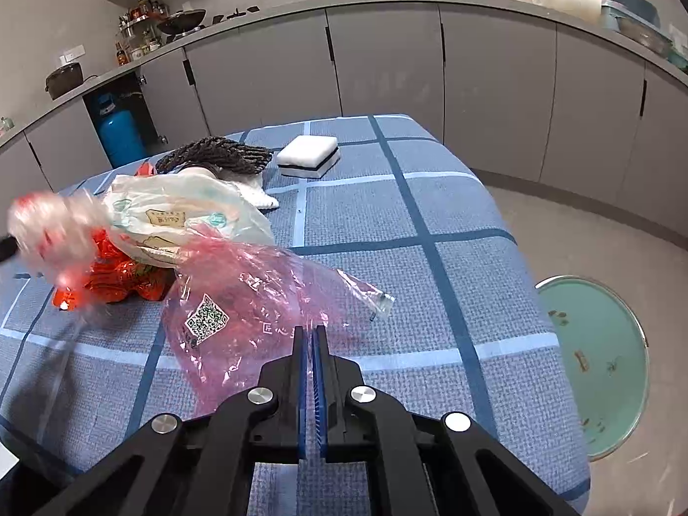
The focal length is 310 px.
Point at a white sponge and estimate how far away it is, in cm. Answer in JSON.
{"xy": [307, 157], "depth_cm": 32.6}
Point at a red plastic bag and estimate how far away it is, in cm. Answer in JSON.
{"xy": [236, 302], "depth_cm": 16.0}
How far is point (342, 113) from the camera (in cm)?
118.9
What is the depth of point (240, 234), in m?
0.191
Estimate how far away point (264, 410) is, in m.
0.073
